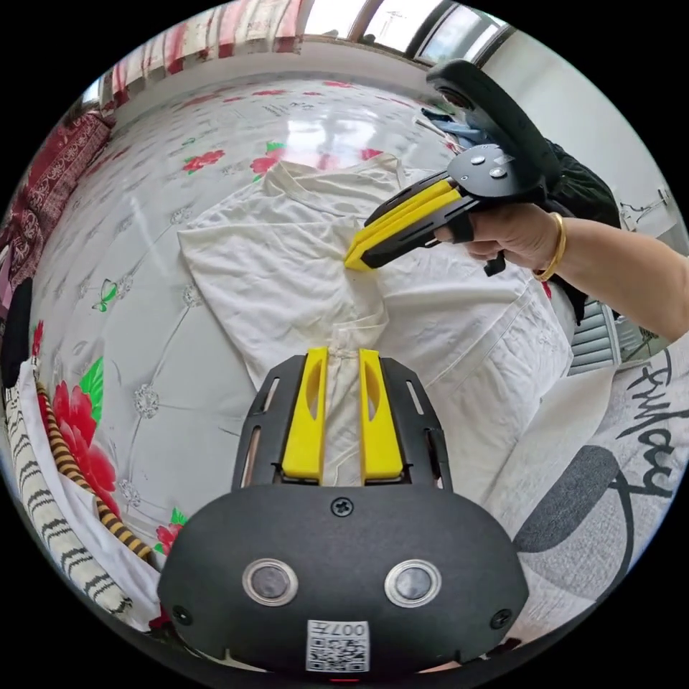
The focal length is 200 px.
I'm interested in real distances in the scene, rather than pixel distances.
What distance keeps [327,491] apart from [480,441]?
21.1cm

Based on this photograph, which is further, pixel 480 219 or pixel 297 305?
pixel 297 305

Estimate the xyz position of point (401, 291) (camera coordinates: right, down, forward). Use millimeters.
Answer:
(57, -61, 198)

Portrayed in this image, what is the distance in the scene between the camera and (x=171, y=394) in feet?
0.43

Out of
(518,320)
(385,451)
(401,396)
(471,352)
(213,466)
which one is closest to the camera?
(385,451)

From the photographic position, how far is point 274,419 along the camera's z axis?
0.08 metres

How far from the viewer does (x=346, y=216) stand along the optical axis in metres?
0.20

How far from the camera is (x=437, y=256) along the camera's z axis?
22.2cm

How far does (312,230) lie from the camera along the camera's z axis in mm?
193

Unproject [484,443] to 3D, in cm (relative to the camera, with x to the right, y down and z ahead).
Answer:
(15.5, 10.4, 18.1)

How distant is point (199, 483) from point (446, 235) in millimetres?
268

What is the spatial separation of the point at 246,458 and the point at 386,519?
0.170 feet

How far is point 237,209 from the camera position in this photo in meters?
0.18

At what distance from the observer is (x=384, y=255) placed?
0.451 ft

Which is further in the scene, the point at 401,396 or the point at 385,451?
the point at 401,396

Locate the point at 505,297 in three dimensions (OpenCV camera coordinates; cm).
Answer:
(24.1, -8.1, 24.3)

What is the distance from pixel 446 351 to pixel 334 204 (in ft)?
0.71

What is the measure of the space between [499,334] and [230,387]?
310 millimetres

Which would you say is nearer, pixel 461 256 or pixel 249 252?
pixel 249 252

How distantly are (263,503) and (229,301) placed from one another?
16.5cm

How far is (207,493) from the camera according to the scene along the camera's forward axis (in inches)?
4.72

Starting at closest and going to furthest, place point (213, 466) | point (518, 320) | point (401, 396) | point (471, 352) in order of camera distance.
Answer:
point (401, 396) → point (213, 466) → point (471, 352) → point (518, 320)

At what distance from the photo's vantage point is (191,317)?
0.15m
